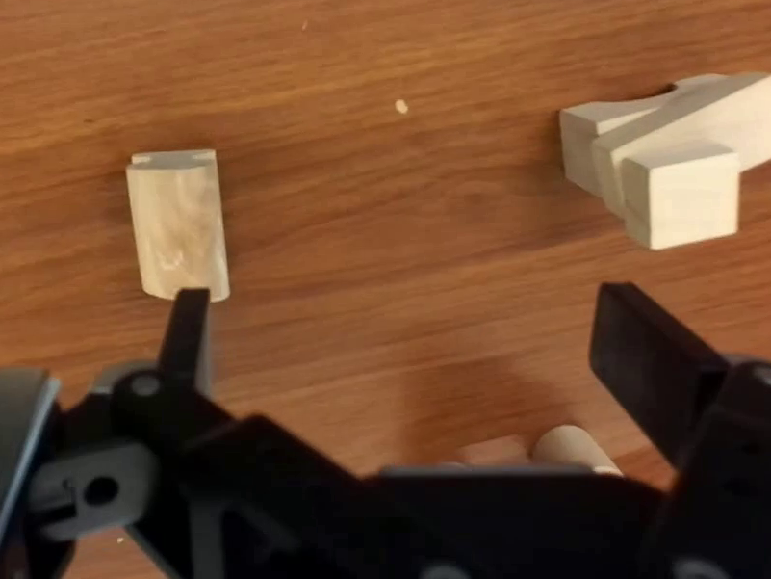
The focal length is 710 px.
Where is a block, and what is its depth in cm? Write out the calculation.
Position in the image: (682, 180)
Edges: (673, 148), (692, 242)
Span in the image = √((692 - 673)² + (242 - 148)²) = 96 px
Actual span ≈ 3.2 cm
Distance from the camera = focal length × actual span / span in the image = 710 × 3.2 / 96 = 23.7 cm
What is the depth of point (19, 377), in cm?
11.1
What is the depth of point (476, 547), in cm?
8.3
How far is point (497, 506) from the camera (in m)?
0.091
